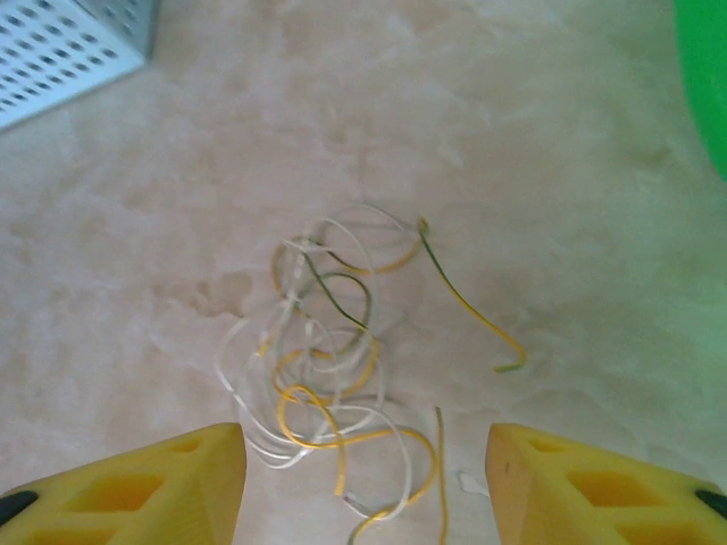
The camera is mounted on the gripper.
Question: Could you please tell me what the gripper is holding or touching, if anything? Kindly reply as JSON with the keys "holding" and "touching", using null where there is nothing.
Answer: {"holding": null, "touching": null}

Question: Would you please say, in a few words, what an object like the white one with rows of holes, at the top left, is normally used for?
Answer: Holding or storing things

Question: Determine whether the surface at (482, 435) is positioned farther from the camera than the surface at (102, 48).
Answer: no

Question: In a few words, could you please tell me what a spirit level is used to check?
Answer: Whether a surface is level

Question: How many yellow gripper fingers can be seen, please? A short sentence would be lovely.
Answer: There are two yellow gripper fingers.

